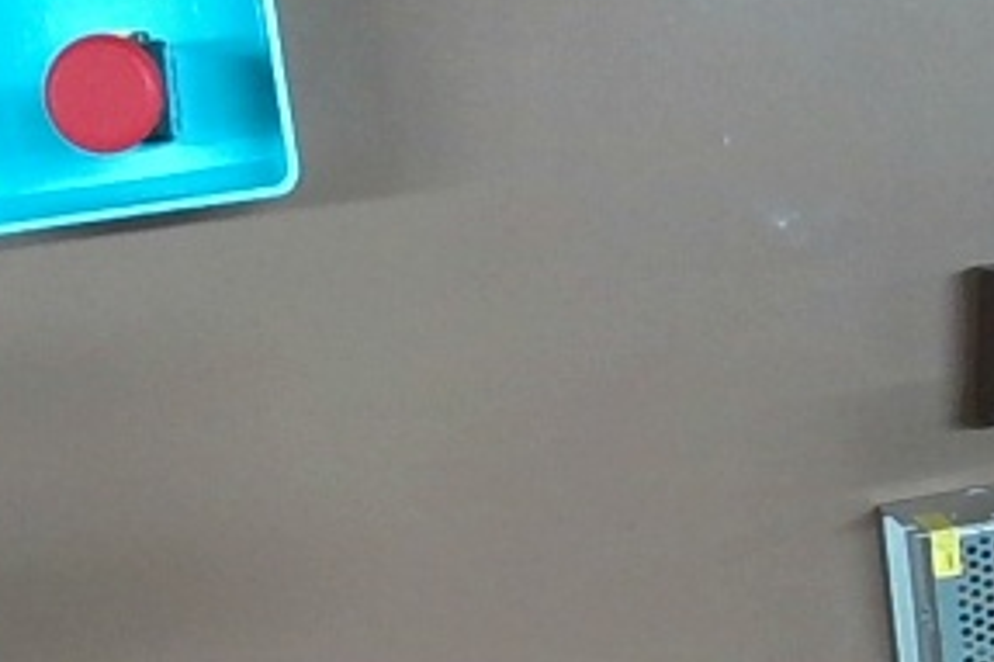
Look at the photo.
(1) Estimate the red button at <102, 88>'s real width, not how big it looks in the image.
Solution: Approx. 3.8 centimetres
